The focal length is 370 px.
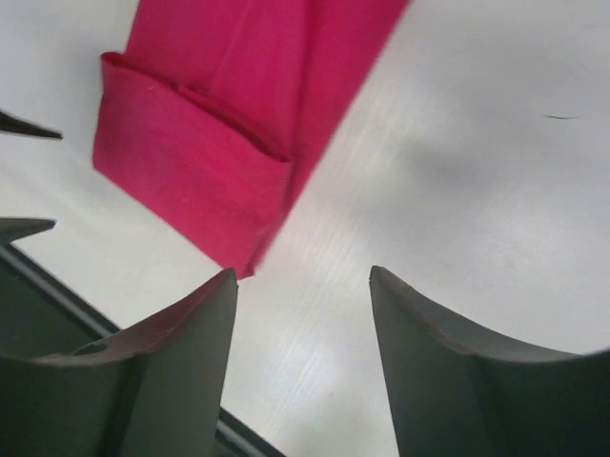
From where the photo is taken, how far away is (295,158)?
0.263 metres

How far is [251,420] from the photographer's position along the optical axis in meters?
0.352

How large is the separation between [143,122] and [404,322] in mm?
293

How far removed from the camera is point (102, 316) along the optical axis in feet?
1.299

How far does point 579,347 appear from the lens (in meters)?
0.228

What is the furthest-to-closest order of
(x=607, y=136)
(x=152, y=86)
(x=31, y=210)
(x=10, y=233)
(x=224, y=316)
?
(x=31, y=210) > (x=152, y=86) > (x=10, y=233) > (x=607, y=136) > (x=224, y=316)

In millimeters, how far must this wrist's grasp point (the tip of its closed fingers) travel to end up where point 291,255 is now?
143

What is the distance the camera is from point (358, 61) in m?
0.234

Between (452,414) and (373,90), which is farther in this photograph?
(373,90)

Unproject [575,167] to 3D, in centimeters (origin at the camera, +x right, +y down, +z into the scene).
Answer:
(15.4, -3.3, 20.8)

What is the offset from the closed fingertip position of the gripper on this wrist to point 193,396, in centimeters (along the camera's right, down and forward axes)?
(-2.6, 2.5, -5.9)

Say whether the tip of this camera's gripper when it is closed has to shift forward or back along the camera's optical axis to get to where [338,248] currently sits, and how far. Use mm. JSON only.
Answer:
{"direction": "forward", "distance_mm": 126}

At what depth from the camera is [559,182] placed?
8.38 inches

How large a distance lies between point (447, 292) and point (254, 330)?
0.168 metres

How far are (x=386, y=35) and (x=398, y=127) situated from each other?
0.055m

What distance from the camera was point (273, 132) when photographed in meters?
0.264

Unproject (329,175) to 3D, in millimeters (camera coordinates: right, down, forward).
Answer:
(17, -35, 263)

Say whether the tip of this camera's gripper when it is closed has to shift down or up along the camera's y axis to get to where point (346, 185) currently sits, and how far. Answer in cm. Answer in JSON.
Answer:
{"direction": "up", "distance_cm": 4.6}

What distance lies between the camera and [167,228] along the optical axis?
0.333 m

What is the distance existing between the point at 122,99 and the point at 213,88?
93mm

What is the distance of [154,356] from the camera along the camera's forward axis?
68 mm

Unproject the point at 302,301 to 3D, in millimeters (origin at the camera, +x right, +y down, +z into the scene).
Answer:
(-3, 62, 300)

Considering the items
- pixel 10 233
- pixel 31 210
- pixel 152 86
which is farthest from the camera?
pixel 31 210

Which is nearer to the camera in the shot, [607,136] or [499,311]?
[607,136]

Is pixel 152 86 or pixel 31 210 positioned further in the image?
pixel 31 210

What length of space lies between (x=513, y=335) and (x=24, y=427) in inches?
10.52

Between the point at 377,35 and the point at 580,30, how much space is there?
10.8 centimetres
